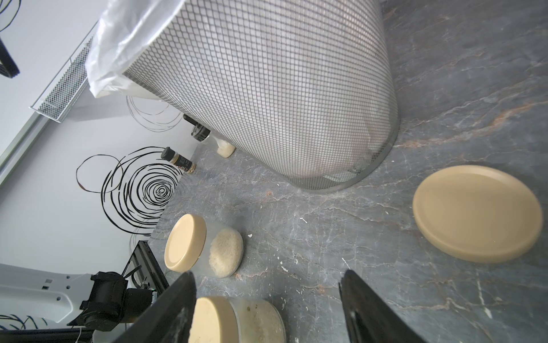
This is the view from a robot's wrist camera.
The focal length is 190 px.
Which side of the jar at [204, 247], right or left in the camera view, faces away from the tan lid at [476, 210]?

left

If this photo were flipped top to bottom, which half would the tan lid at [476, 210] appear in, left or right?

right

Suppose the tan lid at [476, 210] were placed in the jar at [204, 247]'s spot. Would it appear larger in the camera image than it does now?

no

